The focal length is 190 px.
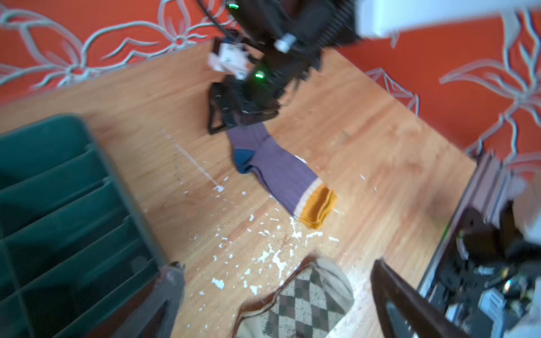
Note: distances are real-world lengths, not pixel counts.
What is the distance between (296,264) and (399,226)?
0.22 metres

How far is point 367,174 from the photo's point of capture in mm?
417

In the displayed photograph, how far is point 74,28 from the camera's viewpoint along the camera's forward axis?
1.204 ft

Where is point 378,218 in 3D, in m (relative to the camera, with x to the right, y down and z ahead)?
(0.205, 0.103, 0.373)

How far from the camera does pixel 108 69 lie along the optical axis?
1.454 feet

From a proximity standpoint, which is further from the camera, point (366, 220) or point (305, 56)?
point (366, 220)

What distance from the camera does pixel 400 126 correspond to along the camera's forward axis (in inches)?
20.01

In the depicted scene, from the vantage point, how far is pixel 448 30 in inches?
18.41

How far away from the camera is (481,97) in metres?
0.48

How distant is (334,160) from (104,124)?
18.55 inches

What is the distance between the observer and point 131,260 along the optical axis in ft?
0.91

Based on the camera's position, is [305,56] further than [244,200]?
No

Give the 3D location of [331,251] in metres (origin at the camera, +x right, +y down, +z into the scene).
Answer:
(0.100, 0.144, 0.330)

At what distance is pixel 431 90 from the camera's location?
552 millimetres

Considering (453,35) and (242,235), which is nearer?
(242,235)

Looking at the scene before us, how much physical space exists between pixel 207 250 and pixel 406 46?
2.299 feet

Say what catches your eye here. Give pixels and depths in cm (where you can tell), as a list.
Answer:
- tray [58, 205]
- flat argyle sock [307, 301]: 28.2 cm

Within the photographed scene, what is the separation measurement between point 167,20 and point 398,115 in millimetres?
643
